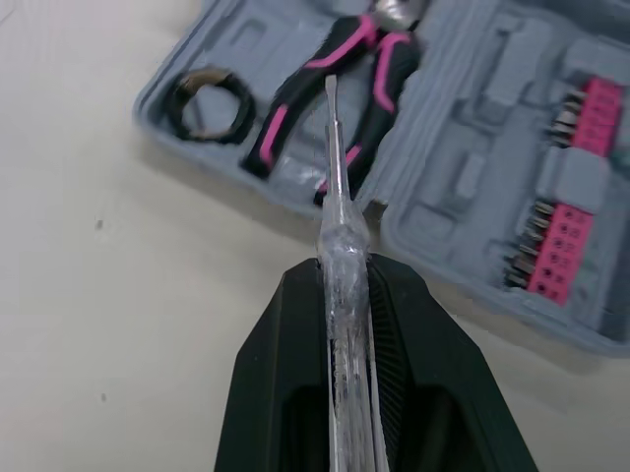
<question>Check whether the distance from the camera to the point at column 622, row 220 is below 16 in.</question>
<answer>yes</answer>
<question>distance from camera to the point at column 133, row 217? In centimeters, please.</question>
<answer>That's 19.1 cm.</answer>
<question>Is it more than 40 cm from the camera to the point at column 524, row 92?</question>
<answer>no</answer>
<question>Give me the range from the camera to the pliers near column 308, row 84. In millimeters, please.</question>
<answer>Depth: 195 mm.</answer>
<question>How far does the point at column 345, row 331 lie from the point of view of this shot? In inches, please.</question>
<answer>Somewhere near 3.0 in.</answer>
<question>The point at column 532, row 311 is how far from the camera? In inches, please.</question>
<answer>The depth is 6.3 in.</answer>
